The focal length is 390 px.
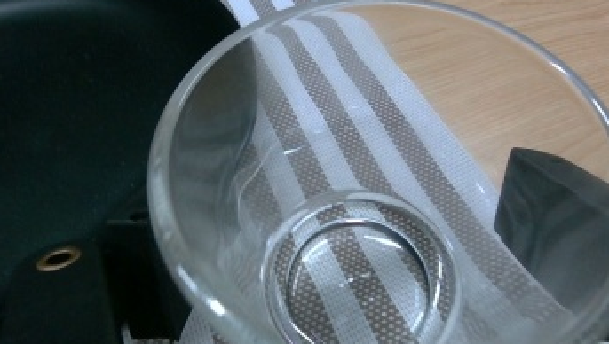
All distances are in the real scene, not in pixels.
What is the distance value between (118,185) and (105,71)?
0.210 ft

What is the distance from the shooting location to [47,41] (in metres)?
0.191

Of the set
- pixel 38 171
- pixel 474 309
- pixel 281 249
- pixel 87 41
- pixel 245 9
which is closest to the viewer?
pixel 474 309

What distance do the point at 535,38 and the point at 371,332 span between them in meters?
0.177

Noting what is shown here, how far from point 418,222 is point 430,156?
2.9cm

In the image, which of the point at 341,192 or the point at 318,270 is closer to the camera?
the point at 318,270

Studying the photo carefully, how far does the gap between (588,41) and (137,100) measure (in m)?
0.229

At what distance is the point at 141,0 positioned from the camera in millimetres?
196

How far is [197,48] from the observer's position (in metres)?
0.177

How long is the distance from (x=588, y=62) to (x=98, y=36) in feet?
0.808

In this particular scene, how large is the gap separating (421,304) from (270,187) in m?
0.062

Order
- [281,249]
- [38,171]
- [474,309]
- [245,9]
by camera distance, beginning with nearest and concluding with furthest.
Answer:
[474,309] < [281,249] < [38,171] < [245,9]

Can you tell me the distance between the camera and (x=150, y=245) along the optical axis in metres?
0.067

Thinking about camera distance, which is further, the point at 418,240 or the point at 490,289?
the point at 418,240

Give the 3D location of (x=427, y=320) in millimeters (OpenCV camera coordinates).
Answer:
(34, 41, 105)

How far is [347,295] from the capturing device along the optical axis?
5.00 inches

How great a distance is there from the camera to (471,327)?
0.329 ft

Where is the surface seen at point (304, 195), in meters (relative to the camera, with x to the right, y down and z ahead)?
(0.000, 0.008, 0.139)

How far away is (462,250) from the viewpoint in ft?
0.392

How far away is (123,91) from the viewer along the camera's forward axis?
0.173 meters

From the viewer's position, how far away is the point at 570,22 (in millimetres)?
202

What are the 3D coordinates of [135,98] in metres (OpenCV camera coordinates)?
(-0.072, -0.032, 0.170)

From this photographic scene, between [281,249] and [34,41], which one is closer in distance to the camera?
[281,249]
